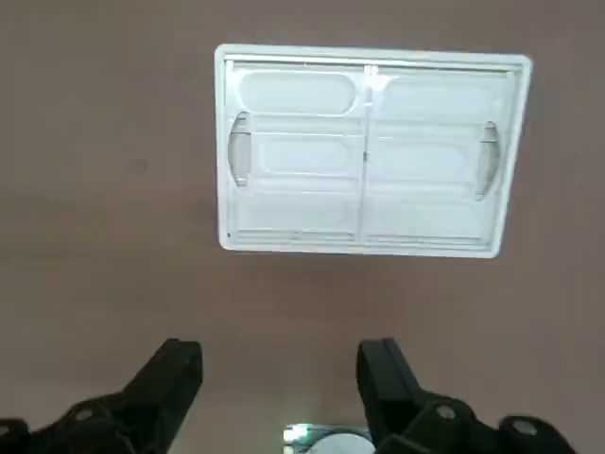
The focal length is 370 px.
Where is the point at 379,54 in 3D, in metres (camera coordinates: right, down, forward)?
(0.097, -0.231, 0.477)

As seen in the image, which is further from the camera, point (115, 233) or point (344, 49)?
point (115, 233)

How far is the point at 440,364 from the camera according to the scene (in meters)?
0.636

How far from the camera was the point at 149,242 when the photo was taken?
22.89 inches

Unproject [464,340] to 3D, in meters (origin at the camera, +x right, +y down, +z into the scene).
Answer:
(0.273, 0.187, 0.623)

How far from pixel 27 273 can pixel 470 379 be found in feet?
2.534

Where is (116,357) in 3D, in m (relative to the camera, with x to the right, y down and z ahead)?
(-0.330, 0.222, 0.635)

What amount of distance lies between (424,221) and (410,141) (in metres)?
0.119

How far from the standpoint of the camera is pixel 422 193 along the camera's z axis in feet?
1.744

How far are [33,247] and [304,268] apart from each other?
437 mm

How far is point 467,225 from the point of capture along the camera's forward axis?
1.782 ft

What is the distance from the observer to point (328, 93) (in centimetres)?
49.7

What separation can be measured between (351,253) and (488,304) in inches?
10.24

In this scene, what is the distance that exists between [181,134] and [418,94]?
34.3 centimetres

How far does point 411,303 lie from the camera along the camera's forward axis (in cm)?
60.6

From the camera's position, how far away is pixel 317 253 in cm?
58.5

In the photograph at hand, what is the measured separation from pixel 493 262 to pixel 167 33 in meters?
0.599

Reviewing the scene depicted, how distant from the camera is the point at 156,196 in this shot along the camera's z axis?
56.3 centimetres

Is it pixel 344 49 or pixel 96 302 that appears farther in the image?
pixel 96 302

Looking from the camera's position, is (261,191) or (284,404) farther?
(284,404)

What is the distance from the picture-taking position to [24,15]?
496 mm
